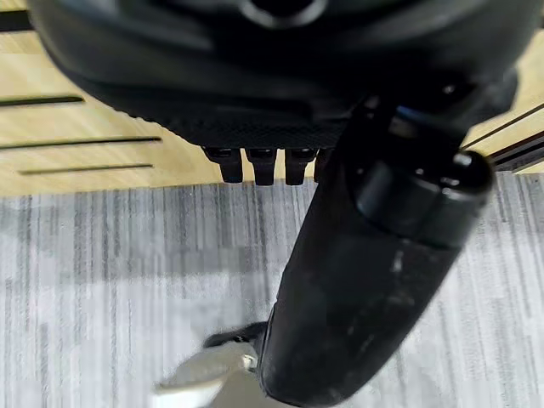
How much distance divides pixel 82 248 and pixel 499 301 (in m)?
1.121

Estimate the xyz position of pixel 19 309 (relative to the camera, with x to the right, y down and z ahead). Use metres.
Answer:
(-0.650, 0.229, 0.617)

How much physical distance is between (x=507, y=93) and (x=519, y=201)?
0.942 m

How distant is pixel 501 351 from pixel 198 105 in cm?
96.8

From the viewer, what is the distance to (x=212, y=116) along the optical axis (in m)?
0.067

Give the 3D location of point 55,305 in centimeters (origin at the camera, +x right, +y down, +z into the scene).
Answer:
(-56.1, 21.9, 62.5)

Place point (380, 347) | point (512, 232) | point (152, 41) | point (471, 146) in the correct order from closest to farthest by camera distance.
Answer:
point (152, 41), point (380, 347), point (471, 146), point (512, 232)

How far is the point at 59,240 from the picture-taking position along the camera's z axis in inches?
25.47

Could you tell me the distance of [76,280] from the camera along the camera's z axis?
2.088 feet

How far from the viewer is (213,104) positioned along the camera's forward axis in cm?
5.9

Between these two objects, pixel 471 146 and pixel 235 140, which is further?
pixel 471 146

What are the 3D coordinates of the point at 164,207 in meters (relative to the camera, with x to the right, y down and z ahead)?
(-0.319, -0.020, 0.677)

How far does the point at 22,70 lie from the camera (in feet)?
0.615

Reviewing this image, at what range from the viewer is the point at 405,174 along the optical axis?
0.153 ft

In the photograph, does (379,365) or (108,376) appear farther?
(108,376)

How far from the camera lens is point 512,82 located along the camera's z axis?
8.1 centimetres

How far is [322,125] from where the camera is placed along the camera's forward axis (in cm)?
6.8

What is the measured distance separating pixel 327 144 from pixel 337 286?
46mm

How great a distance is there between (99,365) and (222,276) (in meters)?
0.350

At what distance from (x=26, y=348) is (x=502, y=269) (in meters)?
1.255

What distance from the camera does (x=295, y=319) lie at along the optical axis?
0.073m

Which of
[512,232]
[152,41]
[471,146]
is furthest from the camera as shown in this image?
[512,232]

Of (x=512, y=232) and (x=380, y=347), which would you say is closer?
(x=380, y=347)
